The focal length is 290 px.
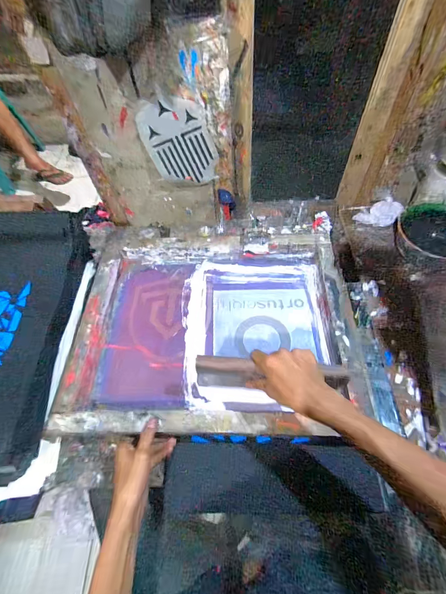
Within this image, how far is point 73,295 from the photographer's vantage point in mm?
685

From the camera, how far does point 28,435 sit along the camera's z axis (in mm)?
530

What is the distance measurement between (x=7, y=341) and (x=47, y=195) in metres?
1.885

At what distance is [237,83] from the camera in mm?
690

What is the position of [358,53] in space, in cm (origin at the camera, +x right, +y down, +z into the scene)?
(35.6, -64.3, 77.4)

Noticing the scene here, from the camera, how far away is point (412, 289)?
2.194ft

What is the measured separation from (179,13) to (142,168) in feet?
1.121

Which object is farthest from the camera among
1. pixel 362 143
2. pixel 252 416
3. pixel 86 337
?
pixel 362 143

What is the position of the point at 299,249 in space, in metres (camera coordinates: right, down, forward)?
(0.191, -0.119, 0.739)

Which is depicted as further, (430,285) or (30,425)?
(430,285)

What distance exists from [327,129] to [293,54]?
22.3 centimetres

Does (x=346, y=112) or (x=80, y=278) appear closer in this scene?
(x=80, y=278)

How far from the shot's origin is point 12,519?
3.307 feet

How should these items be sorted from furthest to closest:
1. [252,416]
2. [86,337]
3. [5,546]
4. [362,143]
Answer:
[5,546] → [362,143] → [86,337] → [252,416]

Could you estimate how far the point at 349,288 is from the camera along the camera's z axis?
27.63 inches

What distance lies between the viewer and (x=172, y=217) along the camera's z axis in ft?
3.018

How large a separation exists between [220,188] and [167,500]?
74.4 cm

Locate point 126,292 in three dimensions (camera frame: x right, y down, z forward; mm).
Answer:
(-238, -12, 729)

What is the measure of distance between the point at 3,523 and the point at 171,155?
130.1cm

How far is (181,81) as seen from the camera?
619 mm

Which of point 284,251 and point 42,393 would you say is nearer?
point 42,393

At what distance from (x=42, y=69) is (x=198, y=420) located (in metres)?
0.754

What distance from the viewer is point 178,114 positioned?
0.671 meters
